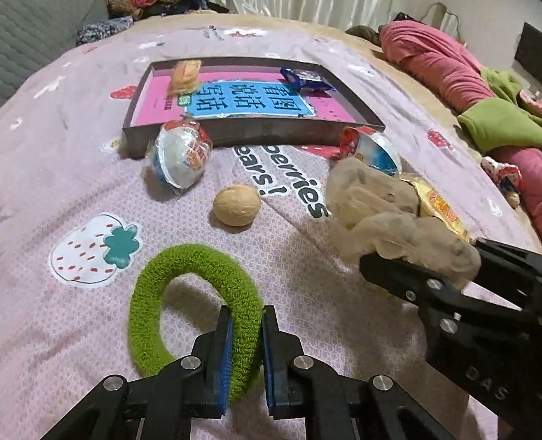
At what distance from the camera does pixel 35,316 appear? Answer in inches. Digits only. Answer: 4.2
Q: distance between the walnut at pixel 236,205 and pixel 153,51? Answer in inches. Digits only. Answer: 20.3
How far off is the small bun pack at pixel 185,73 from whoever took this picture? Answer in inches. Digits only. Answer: 12.3
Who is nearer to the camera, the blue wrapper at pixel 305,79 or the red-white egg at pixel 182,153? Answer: red-white egg
